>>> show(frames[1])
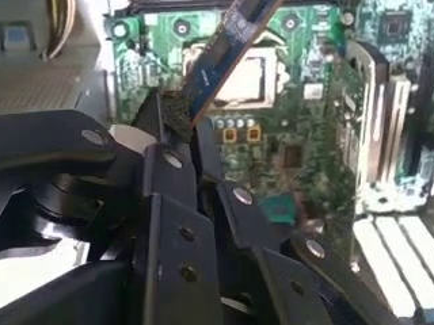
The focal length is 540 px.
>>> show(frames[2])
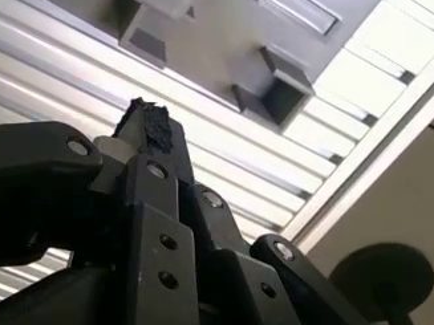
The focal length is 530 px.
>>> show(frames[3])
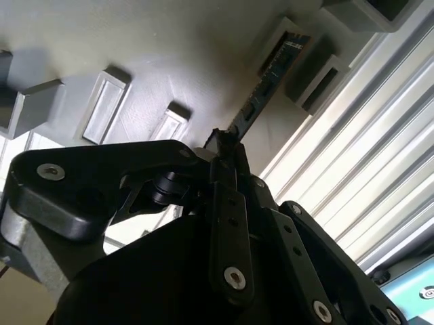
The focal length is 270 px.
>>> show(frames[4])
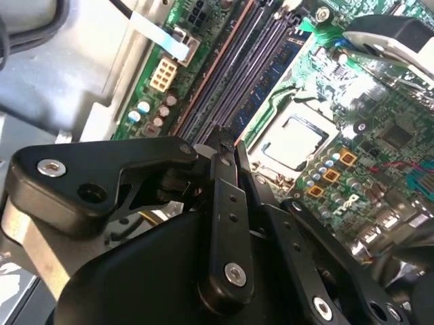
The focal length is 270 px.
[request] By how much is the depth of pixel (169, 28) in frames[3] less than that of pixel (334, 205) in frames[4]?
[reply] 7 cm.
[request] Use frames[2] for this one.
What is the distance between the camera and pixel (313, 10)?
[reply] Roughly 35 cm.
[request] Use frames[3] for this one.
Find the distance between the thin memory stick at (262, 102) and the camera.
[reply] Roughly 14 cm.
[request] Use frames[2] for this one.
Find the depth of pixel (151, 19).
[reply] Roughly 34 cm.
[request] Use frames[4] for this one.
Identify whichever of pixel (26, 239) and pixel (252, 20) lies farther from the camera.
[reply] Pixel (252, 20).
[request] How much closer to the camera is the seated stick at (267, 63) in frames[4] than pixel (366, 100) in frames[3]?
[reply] 3 cm.
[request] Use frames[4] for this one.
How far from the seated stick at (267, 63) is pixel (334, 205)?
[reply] Roughly 14 cm.
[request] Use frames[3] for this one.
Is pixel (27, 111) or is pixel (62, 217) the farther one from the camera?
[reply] Pixel (27, 111).
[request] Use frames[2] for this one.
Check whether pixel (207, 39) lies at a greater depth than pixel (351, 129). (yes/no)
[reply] No.
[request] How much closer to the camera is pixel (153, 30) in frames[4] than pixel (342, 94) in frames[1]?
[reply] 22 cm.
